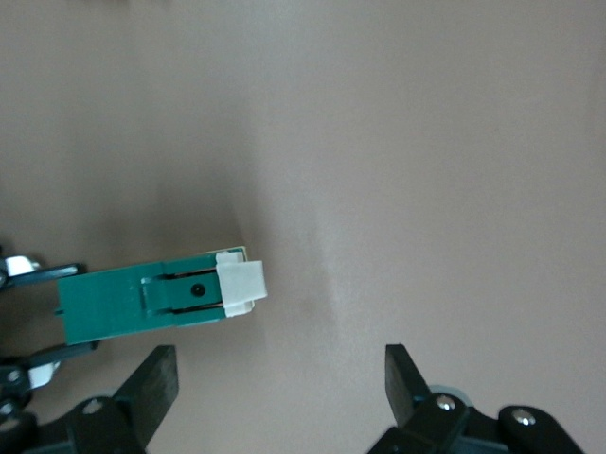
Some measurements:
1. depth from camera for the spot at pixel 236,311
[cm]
22.0 centimetres
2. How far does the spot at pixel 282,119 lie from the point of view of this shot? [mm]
283 millimetres
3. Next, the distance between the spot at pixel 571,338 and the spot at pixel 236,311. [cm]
27.7 centimetres
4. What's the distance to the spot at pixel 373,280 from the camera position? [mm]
284 millimetres
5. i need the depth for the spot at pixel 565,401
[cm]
29.7 centimetres
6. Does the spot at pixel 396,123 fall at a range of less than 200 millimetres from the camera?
no
